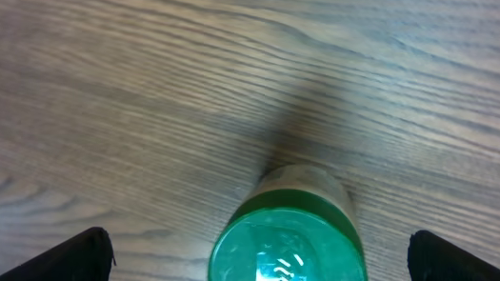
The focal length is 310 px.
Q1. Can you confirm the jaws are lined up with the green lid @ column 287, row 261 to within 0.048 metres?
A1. Yes.

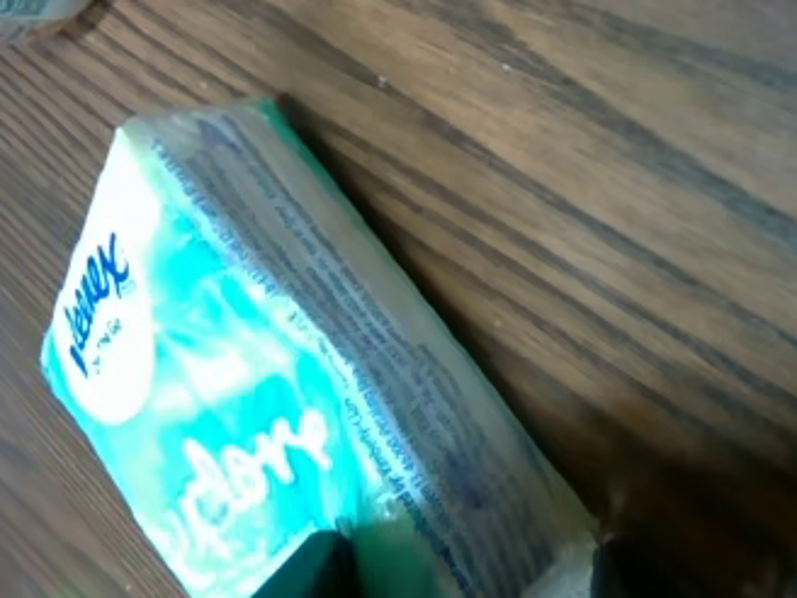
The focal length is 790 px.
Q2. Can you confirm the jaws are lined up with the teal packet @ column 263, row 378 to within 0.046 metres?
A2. Yes.

